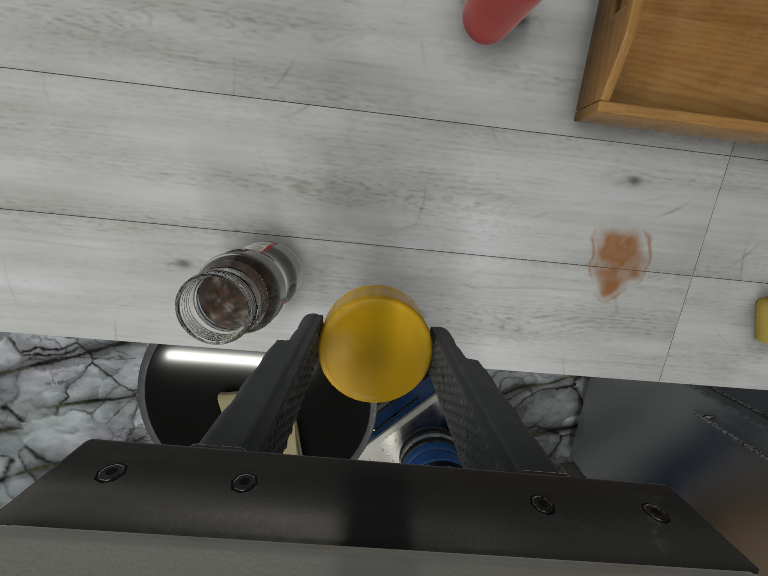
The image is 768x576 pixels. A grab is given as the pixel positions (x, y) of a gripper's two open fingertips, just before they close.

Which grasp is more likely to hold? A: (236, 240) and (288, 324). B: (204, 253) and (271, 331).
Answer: B

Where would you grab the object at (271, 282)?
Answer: [[203, 258], [262, 334]]

